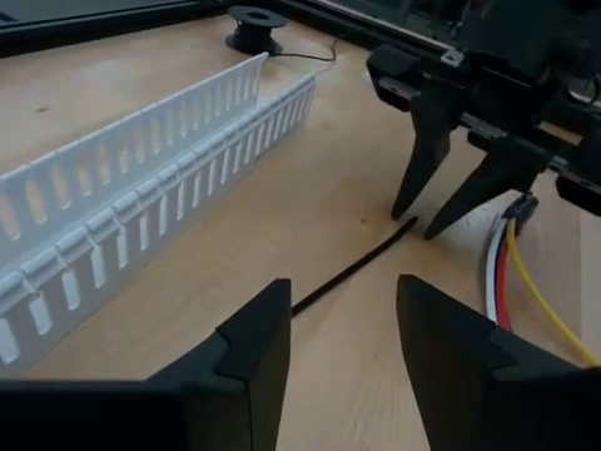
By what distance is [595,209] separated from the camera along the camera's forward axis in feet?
0.808

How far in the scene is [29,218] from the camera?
0.630 ft

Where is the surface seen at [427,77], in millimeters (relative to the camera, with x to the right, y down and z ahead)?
(85, -99, 270)

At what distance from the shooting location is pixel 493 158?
0.242 m

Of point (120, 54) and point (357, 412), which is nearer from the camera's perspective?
point (357, 412)

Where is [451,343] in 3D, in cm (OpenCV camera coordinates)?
(2.7, 2.1, 7.2)

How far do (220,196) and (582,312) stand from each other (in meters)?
0.237

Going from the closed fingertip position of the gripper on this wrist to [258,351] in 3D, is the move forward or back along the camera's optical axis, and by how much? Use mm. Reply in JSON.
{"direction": "back", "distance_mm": 43}

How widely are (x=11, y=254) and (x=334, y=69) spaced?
38.5 cm

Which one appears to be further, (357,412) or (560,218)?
(560,218)

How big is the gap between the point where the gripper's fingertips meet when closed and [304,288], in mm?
109

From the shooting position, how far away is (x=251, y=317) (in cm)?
8.0

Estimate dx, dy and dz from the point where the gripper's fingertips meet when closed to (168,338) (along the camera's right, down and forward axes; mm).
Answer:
(-70, 30, 71)

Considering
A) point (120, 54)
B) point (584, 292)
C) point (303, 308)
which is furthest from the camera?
point (120, 54)

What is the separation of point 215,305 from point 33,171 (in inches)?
4.01

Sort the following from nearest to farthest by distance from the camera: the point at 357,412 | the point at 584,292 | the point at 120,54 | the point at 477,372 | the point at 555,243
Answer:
the point at 477,372
the point at 357,412
the point at 584,292
the point at 555,243
the point at 120,54

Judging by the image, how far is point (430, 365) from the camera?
0.268 feet

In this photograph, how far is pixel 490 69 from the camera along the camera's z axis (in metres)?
0.245

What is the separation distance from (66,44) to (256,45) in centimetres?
18.9

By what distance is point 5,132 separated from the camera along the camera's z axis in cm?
26.6

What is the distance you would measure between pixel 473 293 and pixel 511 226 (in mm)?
70

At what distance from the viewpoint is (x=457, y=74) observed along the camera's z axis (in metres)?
0.258

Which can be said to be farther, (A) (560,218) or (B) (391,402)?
(A) (560,218)

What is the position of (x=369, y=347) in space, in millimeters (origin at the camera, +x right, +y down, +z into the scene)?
(34, 60, 197)

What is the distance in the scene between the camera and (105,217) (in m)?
0.165

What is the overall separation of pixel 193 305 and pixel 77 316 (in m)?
0.050

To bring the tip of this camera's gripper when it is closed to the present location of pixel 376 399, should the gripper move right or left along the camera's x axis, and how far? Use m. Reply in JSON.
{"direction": "right", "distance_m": 0.023}
